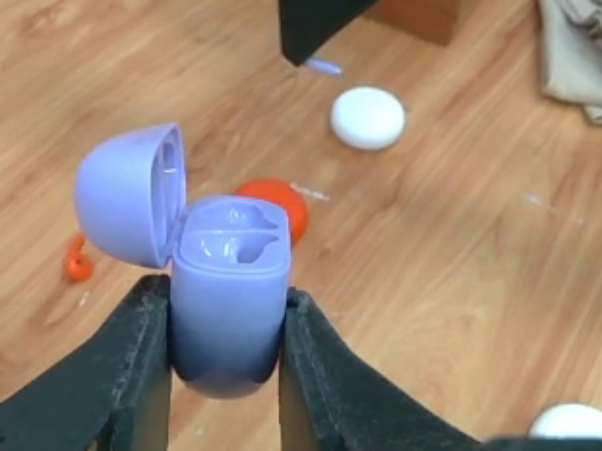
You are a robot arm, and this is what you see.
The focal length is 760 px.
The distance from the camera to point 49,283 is 42.7 cm.
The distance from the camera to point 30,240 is 44.3 cm.
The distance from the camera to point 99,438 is 7.3 cm.
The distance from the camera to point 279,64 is 55.8 cm.
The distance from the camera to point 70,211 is 45.9 cm.
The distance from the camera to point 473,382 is 41.8 cm.
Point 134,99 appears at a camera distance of 52.3 cm.
